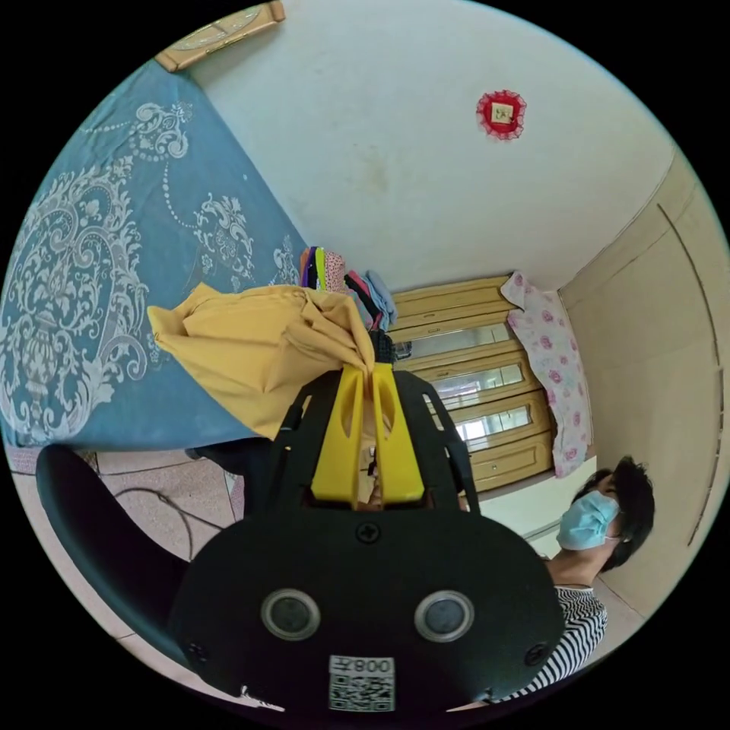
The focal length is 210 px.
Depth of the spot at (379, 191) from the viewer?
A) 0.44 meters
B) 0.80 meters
B
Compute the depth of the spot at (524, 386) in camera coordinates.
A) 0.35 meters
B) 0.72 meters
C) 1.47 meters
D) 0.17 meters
C
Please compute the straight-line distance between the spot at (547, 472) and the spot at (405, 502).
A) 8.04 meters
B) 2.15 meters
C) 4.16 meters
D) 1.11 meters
B
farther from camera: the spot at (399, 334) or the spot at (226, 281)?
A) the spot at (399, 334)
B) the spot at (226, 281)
A
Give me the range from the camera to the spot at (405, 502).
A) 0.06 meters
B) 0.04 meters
A
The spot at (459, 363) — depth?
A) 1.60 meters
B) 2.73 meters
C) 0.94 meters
A
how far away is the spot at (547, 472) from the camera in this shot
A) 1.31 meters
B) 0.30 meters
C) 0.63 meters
A
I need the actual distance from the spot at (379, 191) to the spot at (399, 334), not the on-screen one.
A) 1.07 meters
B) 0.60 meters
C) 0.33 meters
A
